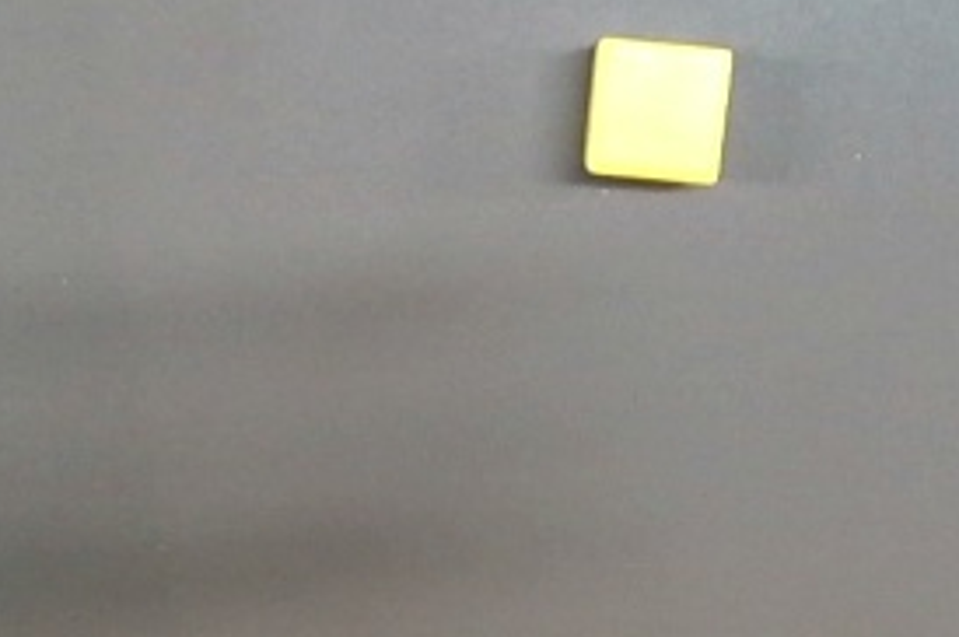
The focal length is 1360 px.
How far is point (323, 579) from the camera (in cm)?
60.8
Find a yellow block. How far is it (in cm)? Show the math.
Pixel: (659, 92)
Opposite edges: (651, 178), (665, 42)
Apparent span = sqrt((665 - 651)^2 + (178 - 42)^2) = 137 px
Real span: about 5.1 cm
Depth = focal length * real span / apparent span = 1360 * 5.1 / 137 = 50.6 cm
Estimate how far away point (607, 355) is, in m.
0.58
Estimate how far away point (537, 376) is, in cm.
58.2
